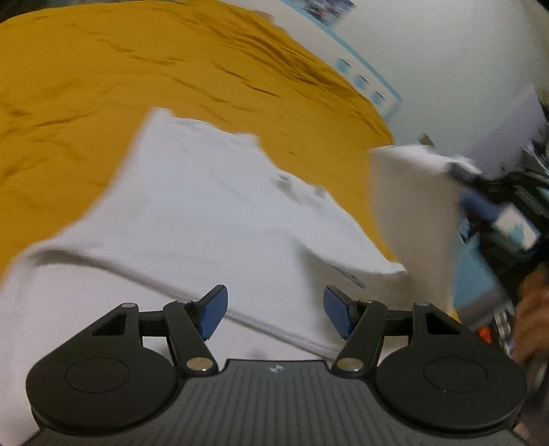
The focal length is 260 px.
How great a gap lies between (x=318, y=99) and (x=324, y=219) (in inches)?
42.01

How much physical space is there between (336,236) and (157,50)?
0.643 m

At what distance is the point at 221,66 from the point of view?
0.723 meters

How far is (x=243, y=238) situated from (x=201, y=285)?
3.58 inches

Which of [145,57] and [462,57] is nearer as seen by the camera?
[145,57]

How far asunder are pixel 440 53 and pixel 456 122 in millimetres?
606

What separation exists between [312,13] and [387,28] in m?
0.556

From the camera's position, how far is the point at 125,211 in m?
0.216

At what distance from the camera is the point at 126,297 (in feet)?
0.556

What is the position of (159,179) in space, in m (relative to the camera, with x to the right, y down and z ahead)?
(-0.139, -0.055, 0.268)

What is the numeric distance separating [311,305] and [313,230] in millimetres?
149

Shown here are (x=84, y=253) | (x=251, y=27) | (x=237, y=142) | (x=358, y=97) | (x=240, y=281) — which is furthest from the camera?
(x=358, y=97)

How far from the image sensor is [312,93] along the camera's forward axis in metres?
1.252

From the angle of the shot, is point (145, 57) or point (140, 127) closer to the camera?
point (140, 127)

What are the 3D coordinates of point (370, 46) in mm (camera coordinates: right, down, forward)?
(657, -1307, 1408)

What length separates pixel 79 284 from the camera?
146 millimetres

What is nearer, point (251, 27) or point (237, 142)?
point (237, 142)

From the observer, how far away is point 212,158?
0.353 meters

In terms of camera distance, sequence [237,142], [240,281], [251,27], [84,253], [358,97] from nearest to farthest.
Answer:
[84,253]
[240,281]
[237,142]
[251,27]
[358,97]

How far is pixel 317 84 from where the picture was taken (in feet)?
4.321

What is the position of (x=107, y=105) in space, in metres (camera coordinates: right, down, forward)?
(-0.241, -0.170, 0.266)

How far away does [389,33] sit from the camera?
131.8cm

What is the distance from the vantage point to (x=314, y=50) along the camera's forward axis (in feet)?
4.790
